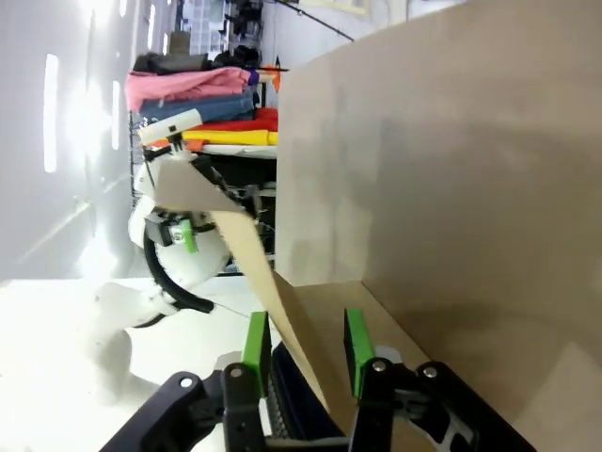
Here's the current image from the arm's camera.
**Question:** Check if the spot at pixel <483, 366> is closer to camera than the spot at pixel <369, 91>. (yes/no)
**Answer:** Yes.

**Question:** Estimate the camera's range to the spot at pixel <260, 58>. (Unit: cm)
**Answer:** 572.5 centimeters.

**Question:** Kindly provide the distance between the spot at pixel <320, 221> and the spot at pixel <101, 150>. (Unit: cm)
**Answer:** 465.4 centimeters.

**Question:** Is it more than 30 centimeters from the camera to the spot at pixel <320, 221>? (yes/no)
**Answer:** Yes.

**Question:** Is the spot at pixel <101, 150> at a shallower depth than the spot at pixel <264, 59>? (yes/no)
**Answer:** Yes.

**Question:** How far off is the spot at pixel <336, 147> from whoever took this picture, in cm?
**Answer:** 46.1 centimeters.

**Question:** Tell me the distance between the spot at pixel <483, 366> and the spot at pixel <369, 91>. (Unit: cm)
**Answer:** 29.6 centimeters.

